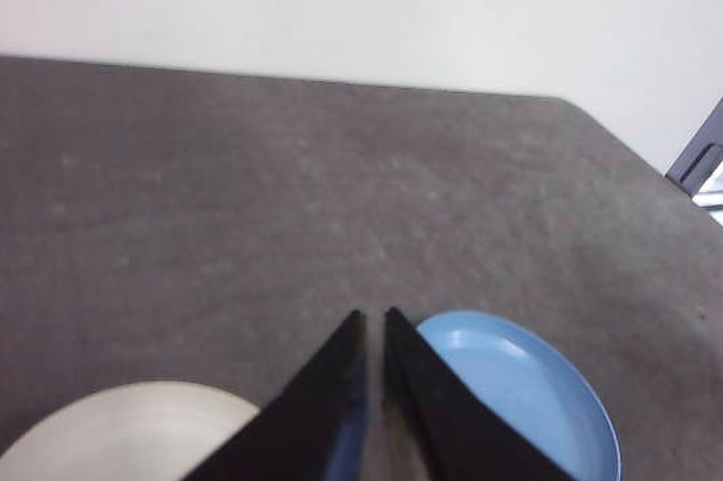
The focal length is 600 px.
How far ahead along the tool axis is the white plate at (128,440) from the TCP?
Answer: About 212 millimeters
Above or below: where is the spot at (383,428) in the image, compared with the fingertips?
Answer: Below
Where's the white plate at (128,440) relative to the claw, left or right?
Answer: Left
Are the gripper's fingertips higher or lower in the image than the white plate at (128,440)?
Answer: Higher
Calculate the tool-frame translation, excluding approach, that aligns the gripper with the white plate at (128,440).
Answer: Left by 165 millimeters and down by 230 millimeters
